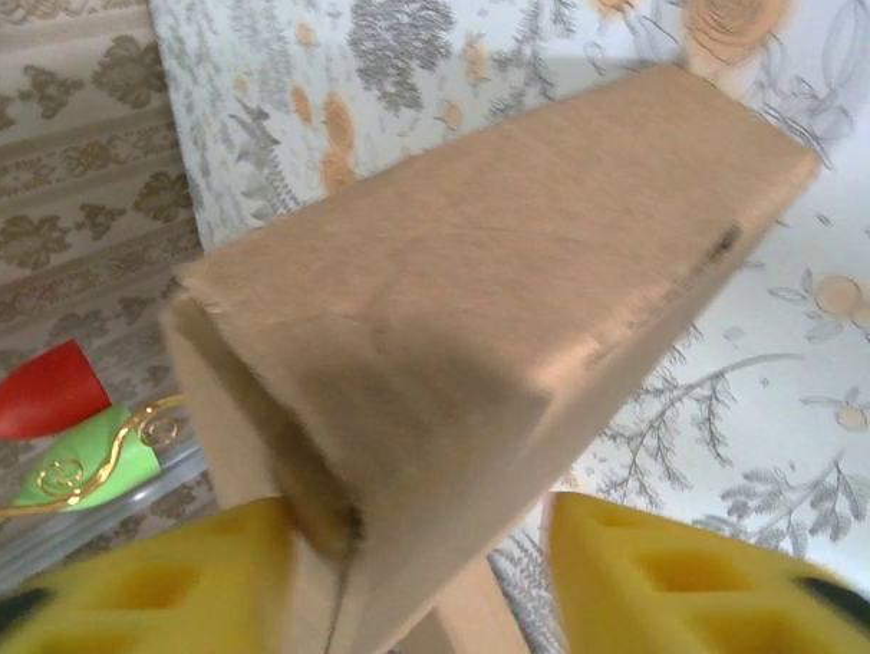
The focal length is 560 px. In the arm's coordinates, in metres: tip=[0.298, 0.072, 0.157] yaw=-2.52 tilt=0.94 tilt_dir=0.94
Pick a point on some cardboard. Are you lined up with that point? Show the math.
Cardboard: at (415, 345)
Where the gripper would land, going straight down: (806, 230)
Offset right in the image ≈ -0.013 m
Offset up in the image ≈ 0.024 m (measured parallel to the ground, though from here the point appears below the landing spot)
Image right, in the arm's axes = (cos(yaw), sin(yaw)) = (cos(-2.52), sin(-2.52)) = (-0.813, -0.582)
Image up, in the arm's axes = (-sin(yaw), cos(yaw)) = (0.582, -0.813)
Move = offset right × image right + offset up × image up = -0.013 × (-0.813, -0.582) + 0.024 × (0.582, -0.813) = (0.025, -0.012) m
Goal = tip + move = (0.298, 0.072) + (0.025, -0.012) = (0.323, 0.060) m
Length of the move = √(0.025² + (-0.012)²) = 0.028 m
Lined up (within 0.02 m)? 0.028 ≥ 0.02, so no
